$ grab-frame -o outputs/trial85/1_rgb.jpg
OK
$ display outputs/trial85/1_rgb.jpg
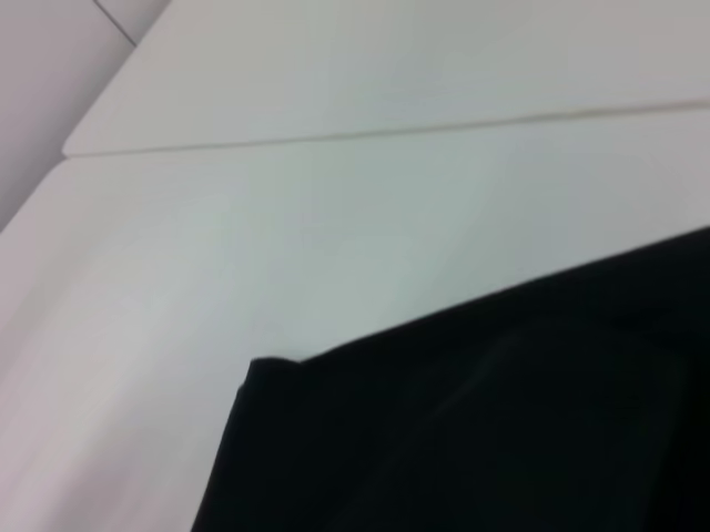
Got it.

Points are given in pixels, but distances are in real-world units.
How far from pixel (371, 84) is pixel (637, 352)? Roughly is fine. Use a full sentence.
Measured point to point, pixel (637, 352) and pixel (371, 84) are 30 cm apart.
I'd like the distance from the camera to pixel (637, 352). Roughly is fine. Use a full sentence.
The distance between the camera and pixel (637, 352) comes out to 26 cm.
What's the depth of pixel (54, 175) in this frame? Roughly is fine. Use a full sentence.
The z-distance from the camera to pixel (54, 175) is 72 cm.
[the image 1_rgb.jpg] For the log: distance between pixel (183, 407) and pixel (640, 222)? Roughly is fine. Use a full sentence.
Between pixel (183, 407) and pixel (640, 222), the distance is 26 cm.
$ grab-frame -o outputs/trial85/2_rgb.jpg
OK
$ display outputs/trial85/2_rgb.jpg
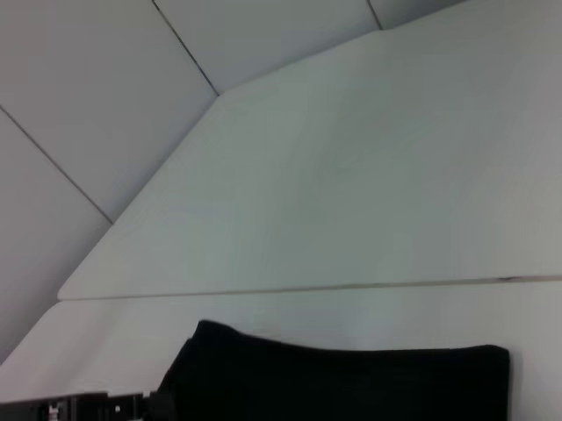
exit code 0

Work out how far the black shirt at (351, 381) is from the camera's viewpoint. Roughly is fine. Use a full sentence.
The black shirt at (351, 381) appears at a camera distance of 40 cm.
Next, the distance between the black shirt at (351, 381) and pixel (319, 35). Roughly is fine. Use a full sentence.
Going straight from the black shirt at (351, 381) to pixel (319, 35) covers 76 cm.
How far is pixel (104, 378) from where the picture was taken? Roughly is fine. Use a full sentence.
By my estimate, pixel (104, 378) is 60 cm from the camera.
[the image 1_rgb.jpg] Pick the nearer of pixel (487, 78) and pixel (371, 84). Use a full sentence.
Between pixel (487, 78) and pixel (371, 84), the lens is nearest to pixel (487, 78).
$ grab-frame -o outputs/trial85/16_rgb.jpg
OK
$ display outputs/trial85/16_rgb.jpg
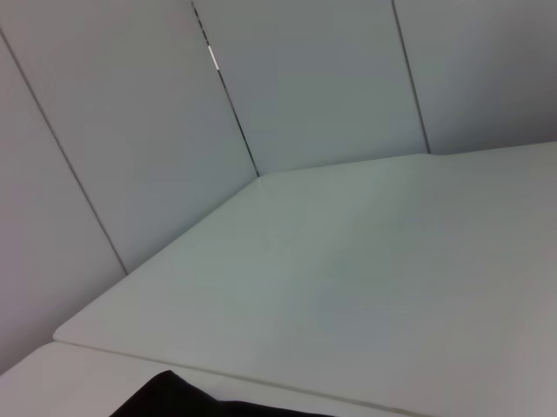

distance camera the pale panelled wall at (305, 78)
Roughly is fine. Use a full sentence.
In camera coordinates, the pale panelled wall at (305, 78) has a depth of 102 cm.
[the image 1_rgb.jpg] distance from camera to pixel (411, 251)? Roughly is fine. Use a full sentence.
The distance between the camera and pixel (411, 251) comes out to 36 cm.
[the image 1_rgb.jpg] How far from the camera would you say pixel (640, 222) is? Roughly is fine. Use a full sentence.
By my estimate, pixel (640, 222) is 30 cm from the camera.
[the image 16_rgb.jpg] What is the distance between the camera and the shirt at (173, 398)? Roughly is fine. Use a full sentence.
The shirt at (173, 398) appears at a camera distance of 54 cm.
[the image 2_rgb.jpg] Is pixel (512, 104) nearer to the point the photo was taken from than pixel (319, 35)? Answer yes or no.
Yes
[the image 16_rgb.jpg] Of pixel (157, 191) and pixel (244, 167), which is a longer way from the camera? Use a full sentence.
Depth comparison of pixel (157, 191) and pixel (244, 167): the farther is pixel (244, 167).
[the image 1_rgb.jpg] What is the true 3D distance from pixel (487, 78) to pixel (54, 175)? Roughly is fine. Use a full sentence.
A straight line from pixel (487, 78) to pixel (54, 175) would be 50 cm long.
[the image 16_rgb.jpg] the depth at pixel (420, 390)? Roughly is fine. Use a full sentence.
By my estimate, pixel (420, 390) is 45 cm from the camera.
